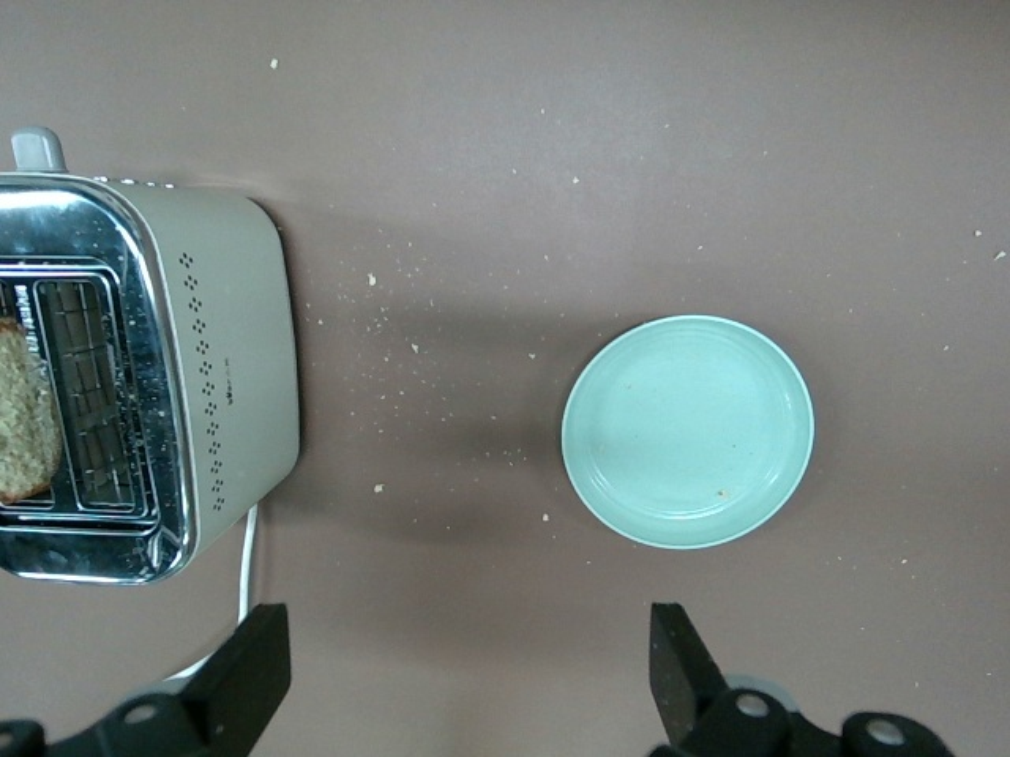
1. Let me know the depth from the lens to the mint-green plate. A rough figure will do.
0.51 meters
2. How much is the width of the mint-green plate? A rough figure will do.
0.20 meters
